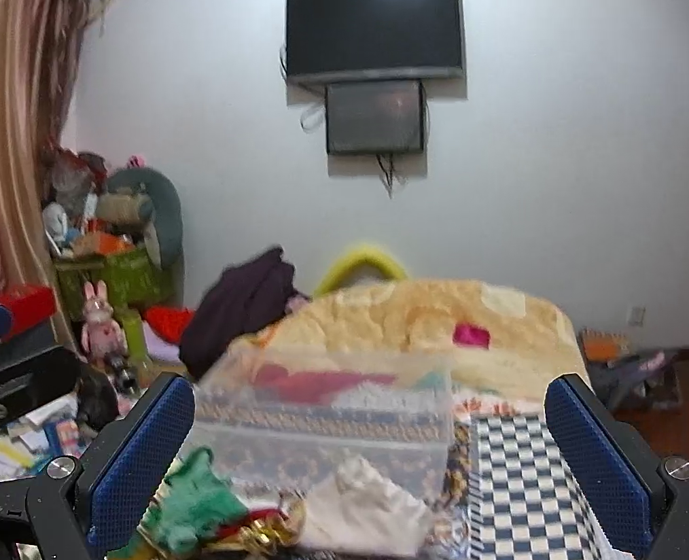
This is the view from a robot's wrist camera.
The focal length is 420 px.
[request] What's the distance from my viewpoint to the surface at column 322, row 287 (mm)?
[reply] 1877 mm
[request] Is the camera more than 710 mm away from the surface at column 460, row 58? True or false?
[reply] true
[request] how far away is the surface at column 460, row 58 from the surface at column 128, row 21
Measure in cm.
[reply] 175.4 cm
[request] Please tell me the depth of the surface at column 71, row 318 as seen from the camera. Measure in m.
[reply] 1.705 m
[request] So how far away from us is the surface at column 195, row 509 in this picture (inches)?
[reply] 10.9 in
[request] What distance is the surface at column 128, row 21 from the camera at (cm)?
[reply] 174.3 cm
